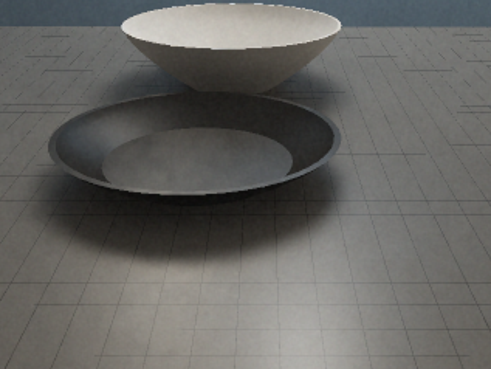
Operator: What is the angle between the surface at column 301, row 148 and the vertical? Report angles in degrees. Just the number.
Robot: 58
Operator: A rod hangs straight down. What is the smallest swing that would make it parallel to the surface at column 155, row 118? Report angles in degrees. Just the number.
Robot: 57
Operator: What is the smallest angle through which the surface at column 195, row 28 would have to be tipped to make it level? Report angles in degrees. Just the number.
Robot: 46
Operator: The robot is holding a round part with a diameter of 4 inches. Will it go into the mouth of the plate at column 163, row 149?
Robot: Yes.
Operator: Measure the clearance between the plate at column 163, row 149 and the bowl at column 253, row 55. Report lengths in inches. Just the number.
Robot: 1
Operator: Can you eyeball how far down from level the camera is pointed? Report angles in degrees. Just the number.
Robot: 25
